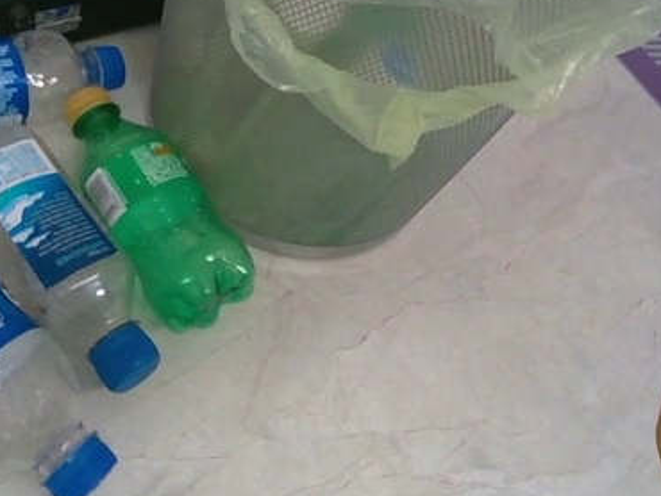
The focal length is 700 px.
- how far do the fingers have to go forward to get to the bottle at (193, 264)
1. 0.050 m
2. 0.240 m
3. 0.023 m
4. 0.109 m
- 2
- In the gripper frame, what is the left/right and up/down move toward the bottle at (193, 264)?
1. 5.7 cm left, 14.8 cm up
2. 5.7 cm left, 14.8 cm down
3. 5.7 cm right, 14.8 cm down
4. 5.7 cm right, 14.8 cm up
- 2
